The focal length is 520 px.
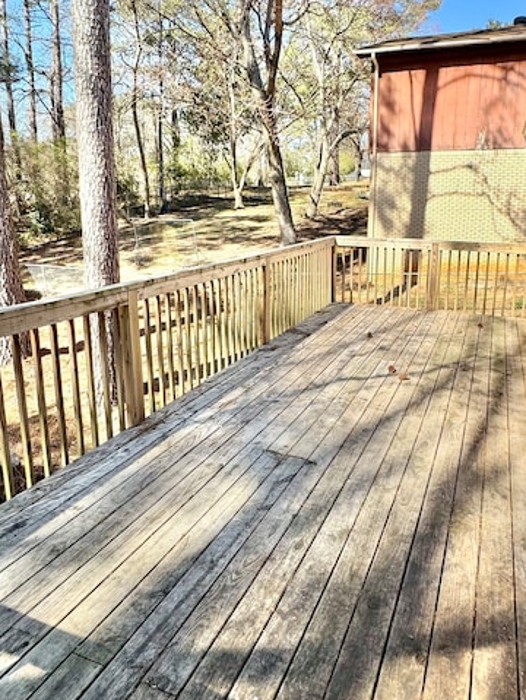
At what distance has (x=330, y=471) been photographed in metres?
2.75

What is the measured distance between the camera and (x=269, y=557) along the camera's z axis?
2147 millimetres

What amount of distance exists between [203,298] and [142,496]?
5.67 ft

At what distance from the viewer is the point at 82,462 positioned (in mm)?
2923

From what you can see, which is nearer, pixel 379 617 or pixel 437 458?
pixel 379 617

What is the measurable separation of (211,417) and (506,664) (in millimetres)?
2131

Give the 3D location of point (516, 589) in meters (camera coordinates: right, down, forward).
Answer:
(0.94, 0.87, 1.95)

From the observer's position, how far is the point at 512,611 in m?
1.85

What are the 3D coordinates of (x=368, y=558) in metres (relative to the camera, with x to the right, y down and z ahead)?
(0.43, 0.81, 2.12)

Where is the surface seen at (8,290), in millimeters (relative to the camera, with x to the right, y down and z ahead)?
(-3009, -756, 6436)

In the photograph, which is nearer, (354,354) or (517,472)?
(517,472)

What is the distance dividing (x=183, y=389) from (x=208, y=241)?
12.3 m

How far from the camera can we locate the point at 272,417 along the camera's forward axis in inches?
134

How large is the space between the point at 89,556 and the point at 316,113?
12653 mm

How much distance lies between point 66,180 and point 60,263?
4.44 meters

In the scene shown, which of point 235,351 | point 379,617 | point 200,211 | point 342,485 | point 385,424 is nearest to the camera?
point 379,617

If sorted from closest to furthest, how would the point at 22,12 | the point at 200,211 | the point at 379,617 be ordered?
1. the point at 379,617
2. the point at 22,12
3. the point at 200,211

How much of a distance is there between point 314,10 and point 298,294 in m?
10.1

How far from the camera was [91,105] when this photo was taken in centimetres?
453

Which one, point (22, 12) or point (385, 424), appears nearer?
point (385, 424)

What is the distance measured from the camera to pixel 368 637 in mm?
1759

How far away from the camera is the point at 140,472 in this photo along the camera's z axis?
9.09 feet

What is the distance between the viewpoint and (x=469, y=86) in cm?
899
